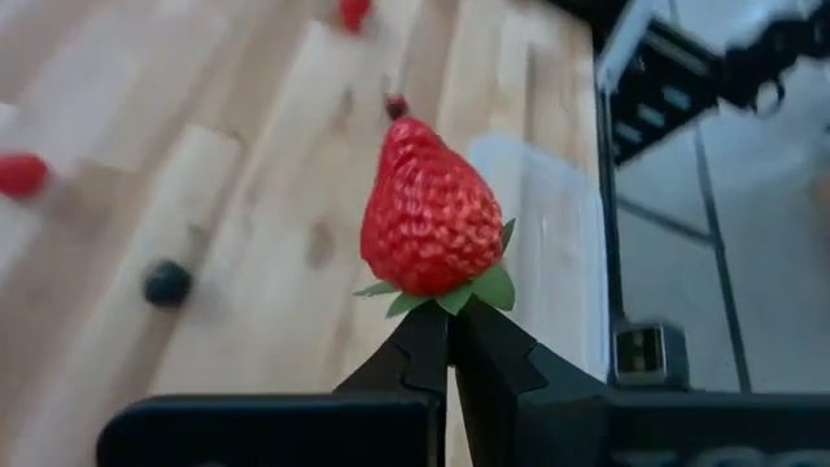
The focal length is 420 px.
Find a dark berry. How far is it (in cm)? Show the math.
Location: (166, 284)
Edges: (157, 305), (177, 264)
Apparent size = √((177 − 157)² + (305 − 264)²) = 46 px
Actual size ≈ 2.4 cm
Depth = focal length × actual size / apparent size = 420 × 2.4 / 46 = 21.9 cm
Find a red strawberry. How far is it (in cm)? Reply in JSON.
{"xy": [431, 205], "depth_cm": 8.8}
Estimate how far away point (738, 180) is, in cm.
216.8
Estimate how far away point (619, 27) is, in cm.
49.2
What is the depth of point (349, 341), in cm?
27.6
